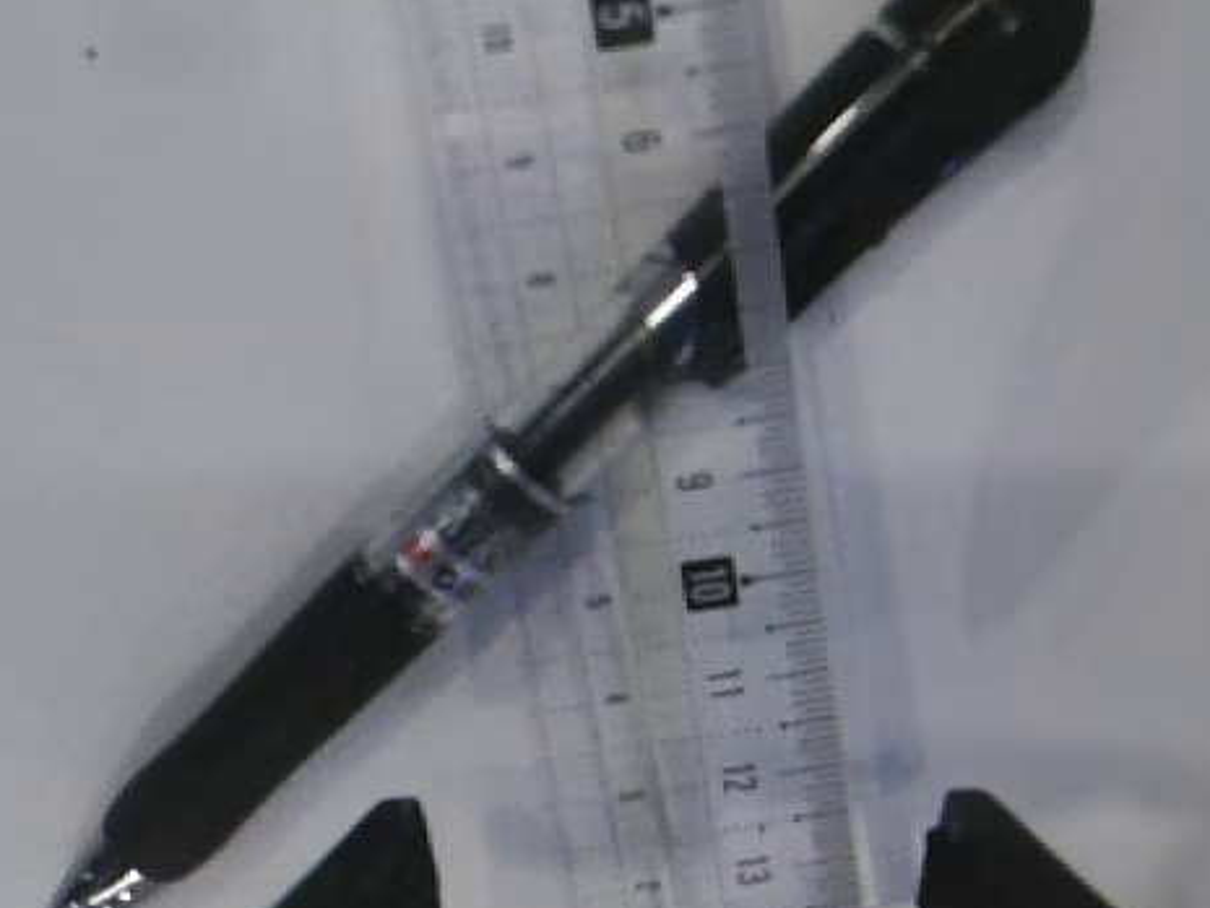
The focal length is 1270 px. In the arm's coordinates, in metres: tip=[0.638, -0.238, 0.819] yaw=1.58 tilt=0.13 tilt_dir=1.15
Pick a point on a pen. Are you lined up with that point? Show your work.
Pen: at (951, 66)
Where the gripper would land: (663, 781)
Offset right in the image ~ 0.027 m
Offset up in the image ~ 0.066 m
Image right, in the arm's axes = (cos(yaw), sin(yaw)) = (cos(1.58), sin(1.58)) = (-0.009, 1.000)
Image up, in the arm's axes = (-sin(yaw), cos(yaw)) = (-1.000, -0.009)
Move = offset right * image right + offset up * image up = 0.027 * (-0.009, 1.000) + 0.066 * (-1.000, -0.009) = (-0.066, 0.026) m
Target = tip + move = (0.638, -0.238) + (-0.066, 0.026) = (0.572, -0.212) m
Distance to move = sqrt((-0.066)**2 + 0.026**2) = 0.071 m
Lined up (within 0.02 m)? 0.071 >= 0.02, so no
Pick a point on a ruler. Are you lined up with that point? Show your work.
Ruler: at (591, 107)
Where the gripper would land: (663, 781)
Offset right in the image ~ -0.004 m
Offset up in the image ~ 0.062 m
Image right, in the arm's axes = (cos(yaw), sin(yaw)) = (cos(1.58), sin(1.58)) = (-0.009, 1.000)
Image up, in the arm's axes = (-sin(yaw), cos(yaw)) = (-1.000, -0.009)
Move = offset right * image right + offset up * image up = -0.004 * (-0.009, 1.000) + 0.062 * (-1.000, -0.009) = (-0.062, -0.005) m
Target = tip + move = (0.638, -0.238) + (-0.062, -0.005) = (0.576, -0.243) m
Distance to move = sqrt((-0.062)**2 + (-0.005)**2) = 0.062 m
Lined up (within 0.02 m)? 0.062 >= 0.02, so no
